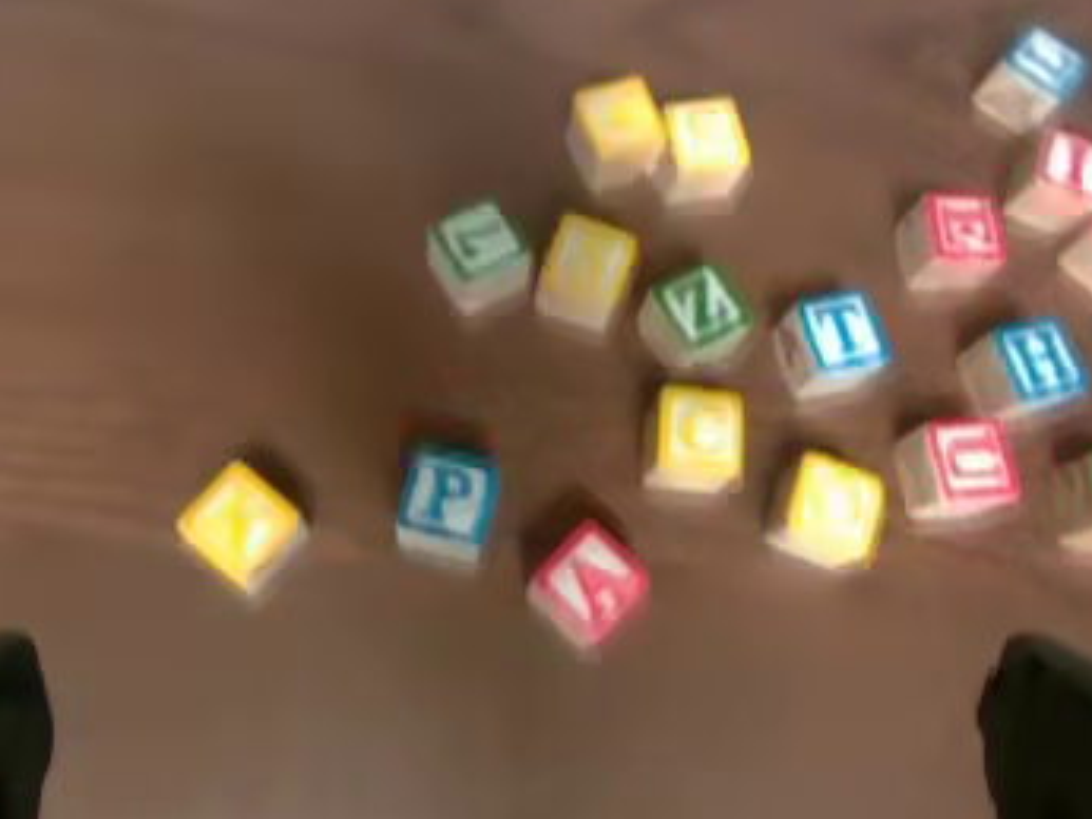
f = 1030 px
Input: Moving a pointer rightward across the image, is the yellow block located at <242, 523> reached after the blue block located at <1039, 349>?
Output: No.
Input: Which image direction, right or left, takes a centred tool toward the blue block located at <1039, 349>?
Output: Right.
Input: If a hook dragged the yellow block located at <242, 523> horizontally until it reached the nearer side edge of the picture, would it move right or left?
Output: Left.
